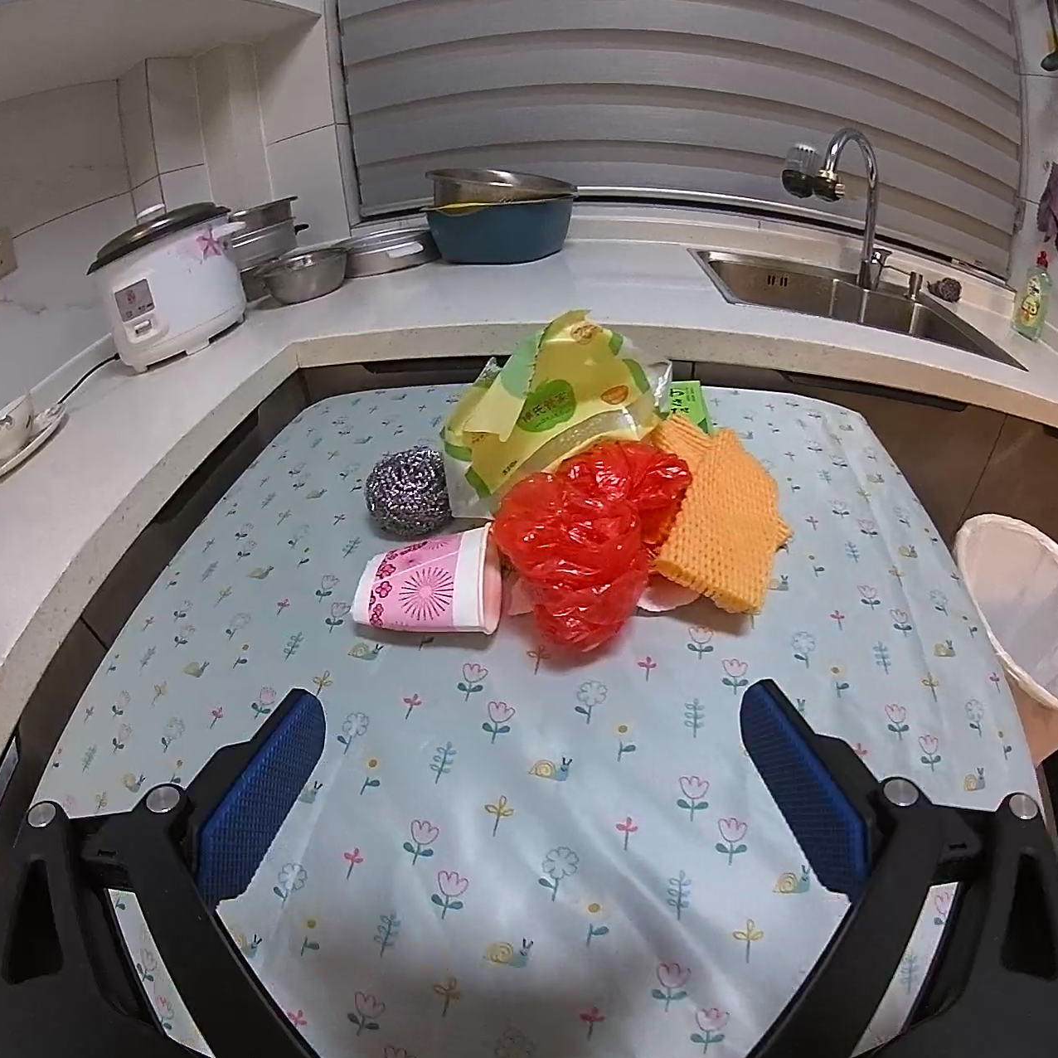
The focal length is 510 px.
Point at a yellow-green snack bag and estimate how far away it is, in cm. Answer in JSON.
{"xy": [575, 383], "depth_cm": 33.4}
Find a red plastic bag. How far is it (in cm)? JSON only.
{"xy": [579, 533], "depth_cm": 26.0}
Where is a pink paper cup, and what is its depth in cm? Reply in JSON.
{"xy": [432, 585], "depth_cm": 29.2}
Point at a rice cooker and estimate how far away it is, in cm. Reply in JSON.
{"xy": [169, 282], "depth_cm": 52.8}
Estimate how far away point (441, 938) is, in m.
0.175
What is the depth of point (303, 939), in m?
0.170
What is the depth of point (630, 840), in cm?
20.7
